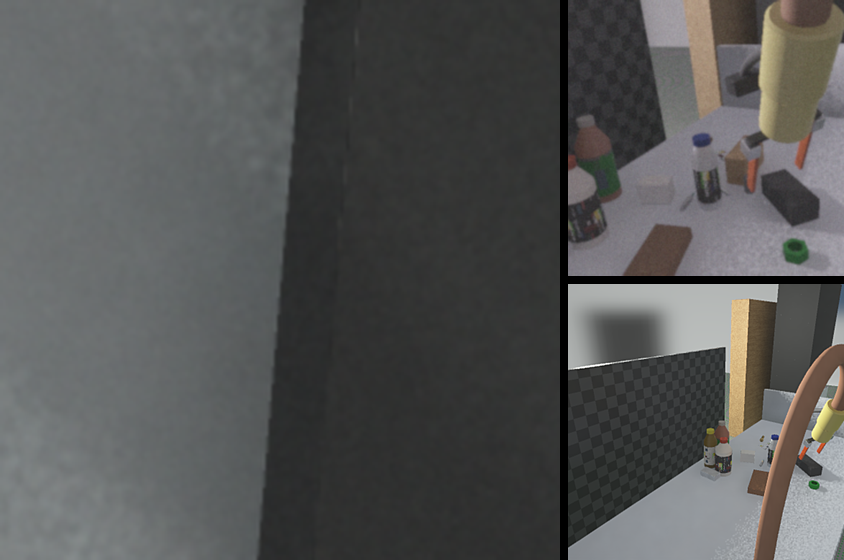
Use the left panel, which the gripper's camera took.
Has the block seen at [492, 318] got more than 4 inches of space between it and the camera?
Yes.
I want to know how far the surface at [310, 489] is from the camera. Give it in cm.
Approx. 18.8 centimetres.
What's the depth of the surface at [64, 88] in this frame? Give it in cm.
Approx. 22.0 centimetres.
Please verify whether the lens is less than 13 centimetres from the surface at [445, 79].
No.
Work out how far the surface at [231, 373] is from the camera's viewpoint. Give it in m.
Approx. 0.222 metres.
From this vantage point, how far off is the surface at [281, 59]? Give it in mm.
Approx. 226 millimetres.
